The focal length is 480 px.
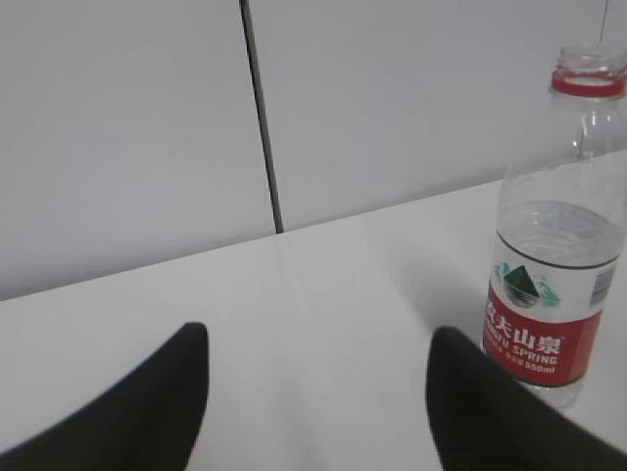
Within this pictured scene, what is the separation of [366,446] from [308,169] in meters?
0.29

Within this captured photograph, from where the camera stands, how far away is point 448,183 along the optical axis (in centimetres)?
57.6

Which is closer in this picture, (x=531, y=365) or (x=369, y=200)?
(x=531, y=365)

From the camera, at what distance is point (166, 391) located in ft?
0.29

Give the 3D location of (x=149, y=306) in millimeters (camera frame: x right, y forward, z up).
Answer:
(-148, 436, -78)

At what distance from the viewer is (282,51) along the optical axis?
44.3cm

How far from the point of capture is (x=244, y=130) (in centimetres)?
46.8

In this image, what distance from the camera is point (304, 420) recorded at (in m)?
0.32

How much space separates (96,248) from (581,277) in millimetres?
426

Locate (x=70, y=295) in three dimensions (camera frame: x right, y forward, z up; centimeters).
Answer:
(-23.2, 46.3, -7.3)

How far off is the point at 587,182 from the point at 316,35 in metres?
0.29

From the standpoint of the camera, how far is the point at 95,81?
41.1 centimetres

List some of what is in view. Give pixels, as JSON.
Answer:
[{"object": "Nongfu Spring mineral water bottle", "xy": [557, 236]}]

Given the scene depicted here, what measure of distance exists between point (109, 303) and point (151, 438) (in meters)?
0.40

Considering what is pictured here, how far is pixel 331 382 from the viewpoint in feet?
1.12

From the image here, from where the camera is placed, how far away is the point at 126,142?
1.456 ft

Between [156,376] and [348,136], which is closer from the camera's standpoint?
[156,376]

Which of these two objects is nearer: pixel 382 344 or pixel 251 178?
pixel 382 344
